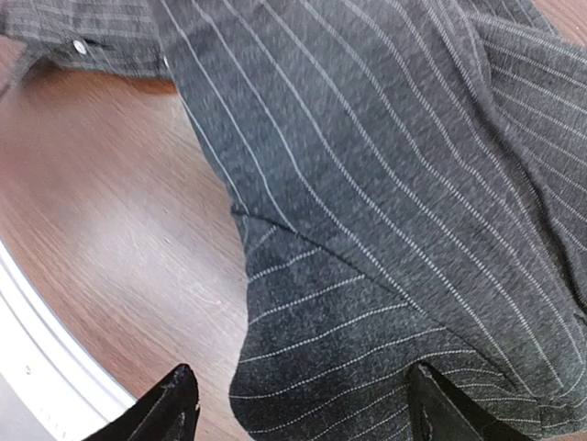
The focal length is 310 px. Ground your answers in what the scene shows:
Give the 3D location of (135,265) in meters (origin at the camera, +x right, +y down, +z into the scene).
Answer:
(-0.110, 0.032, 0.189)

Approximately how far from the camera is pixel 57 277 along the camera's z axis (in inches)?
7.65

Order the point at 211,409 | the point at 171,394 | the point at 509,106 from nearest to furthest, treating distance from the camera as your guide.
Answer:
the point at 171,394 → the point at 509,106 → the point at 211,409

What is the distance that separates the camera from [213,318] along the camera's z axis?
183mm

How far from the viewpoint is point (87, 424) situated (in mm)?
185

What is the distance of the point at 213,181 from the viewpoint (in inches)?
7.39

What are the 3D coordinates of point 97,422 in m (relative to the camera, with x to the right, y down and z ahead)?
(-0.169, 0.171, 0.184)

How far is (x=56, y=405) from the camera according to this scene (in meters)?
0.19

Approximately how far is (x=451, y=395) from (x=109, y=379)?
9.19 inches

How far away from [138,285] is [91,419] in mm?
143

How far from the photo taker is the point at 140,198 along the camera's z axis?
19.1 centimetres

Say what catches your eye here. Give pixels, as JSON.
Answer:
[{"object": "cloth", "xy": [312, 376]}]

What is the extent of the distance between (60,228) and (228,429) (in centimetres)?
19.8

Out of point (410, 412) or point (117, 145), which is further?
point (117, 145)

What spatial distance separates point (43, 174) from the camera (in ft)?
0.66

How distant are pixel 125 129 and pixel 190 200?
0.08 metres

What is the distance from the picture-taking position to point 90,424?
0.606ft

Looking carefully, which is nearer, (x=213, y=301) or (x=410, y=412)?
(x=410, y=412)
